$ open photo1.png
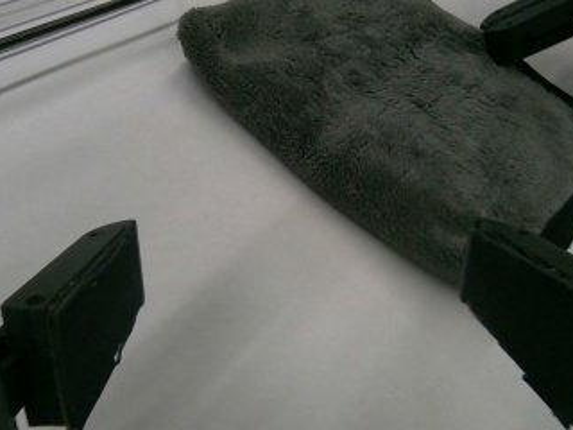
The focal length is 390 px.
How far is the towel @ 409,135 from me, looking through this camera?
18.3 cm
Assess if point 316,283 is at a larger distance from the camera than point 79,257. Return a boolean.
true
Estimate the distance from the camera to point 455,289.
17.6 cm
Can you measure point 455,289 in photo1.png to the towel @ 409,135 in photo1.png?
7.2 cm
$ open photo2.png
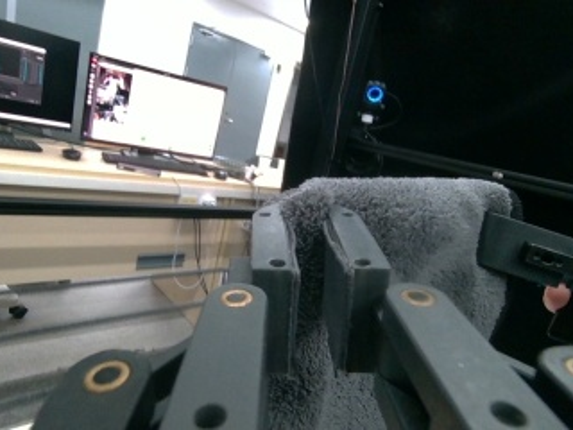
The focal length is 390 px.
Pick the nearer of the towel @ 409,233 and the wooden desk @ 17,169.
the towel
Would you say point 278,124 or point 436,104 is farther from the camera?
point 278,124
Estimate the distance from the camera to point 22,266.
127.3 cm
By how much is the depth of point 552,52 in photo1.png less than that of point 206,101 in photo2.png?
155.8 cm
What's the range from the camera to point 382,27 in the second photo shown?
151.0 cm
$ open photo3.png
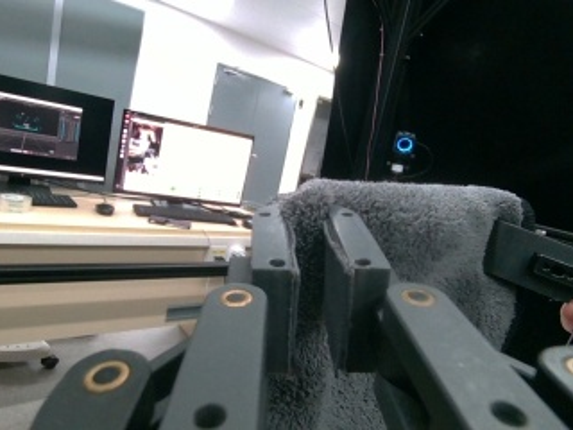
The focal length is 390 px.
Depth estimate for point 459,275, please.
17.1 cm
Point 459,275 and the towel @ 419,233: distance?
3.2 cm
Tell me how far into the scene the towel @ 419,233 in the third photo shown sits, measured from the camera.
15.6 cm
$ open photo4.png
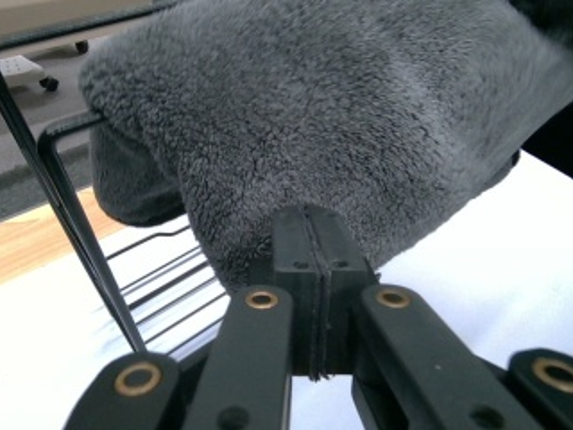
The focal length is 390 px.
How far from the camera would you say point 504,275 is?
41.8 cm
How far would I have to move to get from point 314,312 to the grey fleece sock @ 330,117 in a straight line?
7.2 cm
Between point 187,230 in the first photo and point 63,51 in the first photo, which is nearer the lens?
point 187,230 in the first photo
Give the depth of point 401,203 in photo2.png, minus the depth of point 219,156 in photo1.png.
-3.4 cm
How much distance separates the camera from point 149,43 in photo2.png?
396.7 cm
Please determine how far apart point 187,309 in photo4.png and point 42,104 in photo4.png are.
155.7 cm
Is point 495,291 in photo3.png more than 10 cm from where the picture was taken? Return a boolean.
true
